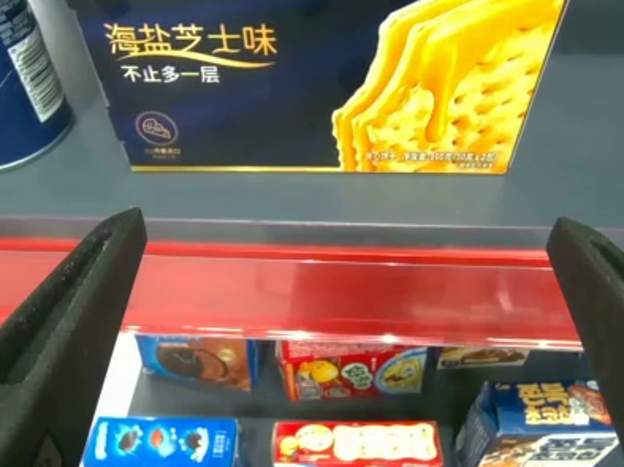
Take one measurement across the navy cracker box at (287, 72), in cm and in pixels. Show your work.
Physical size ≈ 15.6 cm
Edges: (97, 72), (540, 72)
Apparent size = 540 - 97 = 443 px
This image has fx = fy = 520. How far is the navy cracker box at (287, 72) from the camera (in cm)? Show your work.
Distance = focal length × physical size / apparent size = 520 × 15.6 / 443 = 18.3 cm
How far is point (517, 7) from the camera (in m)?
0.16
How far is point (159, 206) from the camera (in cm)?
20.5
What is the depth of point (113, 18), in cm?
16.7
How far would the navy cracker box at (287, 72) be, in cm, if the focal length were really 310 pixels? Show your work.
Distance = focal length × physical size / apparent size = 310 × 15.6 / 443 = 10.9 cm
